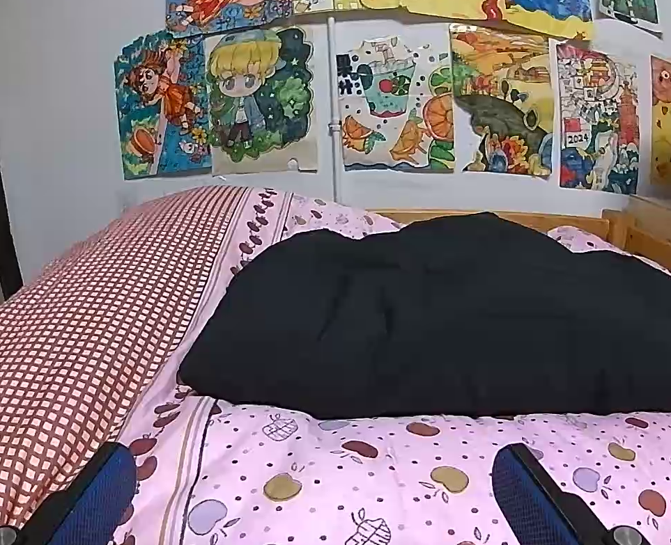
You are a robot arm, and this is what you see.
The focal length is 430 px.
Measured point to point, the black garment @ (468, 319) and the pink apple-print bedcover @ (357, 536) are 15.9 cm apart.
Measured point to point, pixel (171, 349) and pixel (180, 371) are 9.9 cm apart.
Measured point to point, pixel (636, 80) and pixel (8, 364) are 135.2 cm apart.
